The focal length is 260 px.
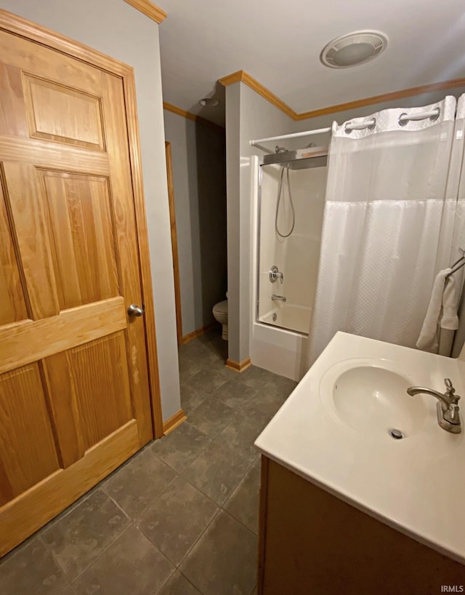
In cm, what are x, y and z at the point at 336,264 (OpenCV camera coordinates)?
(73, -23, 186)

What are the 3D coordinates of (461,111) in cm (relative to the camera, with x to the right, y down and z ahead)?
(118, -96, 136)

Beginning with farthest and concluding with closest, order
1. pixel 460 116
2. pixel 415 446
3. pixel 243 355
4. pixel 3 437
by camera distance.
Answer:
pixel 243 355 → pixel 460 116 → pixel 3 437 → pixel 415 446

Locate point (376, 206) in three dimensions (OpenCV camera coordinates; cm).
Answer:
(90, -57, 165)

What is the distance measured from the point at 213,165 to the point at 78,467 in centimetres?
300

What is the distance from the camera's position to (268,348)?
2.39 m

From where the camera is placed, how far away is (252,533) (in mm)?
1201

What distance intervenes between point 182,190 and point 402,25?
1995 mm

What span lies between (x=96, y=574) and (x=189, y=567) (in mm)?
372

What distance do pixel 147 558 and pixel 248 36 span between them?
2.66 meters

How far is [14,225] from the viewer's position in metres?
0.98

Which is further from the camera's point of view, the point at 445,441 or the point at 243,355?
the point at 243,355

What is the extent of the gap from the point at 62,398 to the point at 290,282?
229 centimetres

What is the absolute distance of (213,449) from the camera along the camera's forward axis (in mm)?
1643

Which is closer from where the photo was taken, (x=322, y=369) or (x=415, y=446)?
(x=415, y=446)

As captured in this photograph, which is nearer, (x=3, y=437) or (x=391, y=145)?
(x=3, y=437)

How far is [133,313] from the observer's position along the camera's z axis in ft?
4.62

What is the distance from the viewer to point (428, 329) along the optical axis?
144 cm

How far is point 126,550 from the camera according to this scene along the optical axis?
3.77 ft

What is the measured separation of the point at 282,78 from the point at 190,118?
1.09 meters

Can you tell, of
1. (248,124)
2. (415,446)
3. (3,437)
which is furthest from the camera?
(248,124)

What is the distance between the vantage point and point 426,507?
56cm

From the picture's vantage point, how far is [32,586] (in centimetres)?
103
